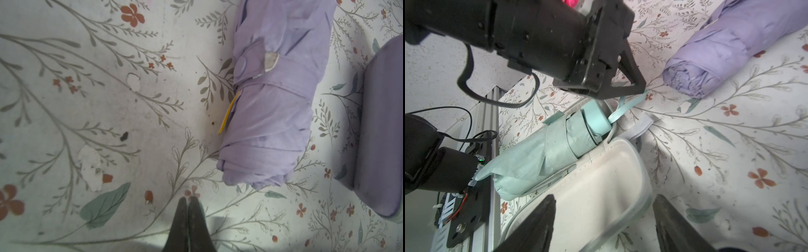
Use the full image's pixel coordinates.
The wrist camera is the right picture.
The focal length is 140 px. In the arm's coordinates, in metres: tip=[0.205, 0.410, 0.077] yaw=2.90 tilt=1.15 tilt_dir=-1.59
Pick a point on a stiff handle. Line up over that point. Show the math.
Stiff handle: pixel (597, 119)
Going straight down, the gripper lands at: (631, 213)
Gap right in the picture ≈ -0.018 m
Gap up in the picture ≈ 0.083 m
Picture right, in the arm's axes = (cos(yaw), sin(yaw)) = (cos(2.90), sin(2.90)) = (-0.971, 0.239)
Picture up, in the arm's axes = (-sin(yaw), cos(yaw)) = (-0.239, -0.971)
Move = gap right · picture right + gap up · picture up = -0.018 · (-0.971, 0.239) + 0.083 · (-0.239, -0.971) = (-0.002, -0.085) m
Target = tip + move = (0.205, 0.410) + (-0.002, -0.085) = (0.203, 0.325) m
Distance to move = √((-0.002)² + (-0.085)²) = 0.085 m
Lined up before moving (within 0.02 m)? 0.085 ≥ 0.02, so no
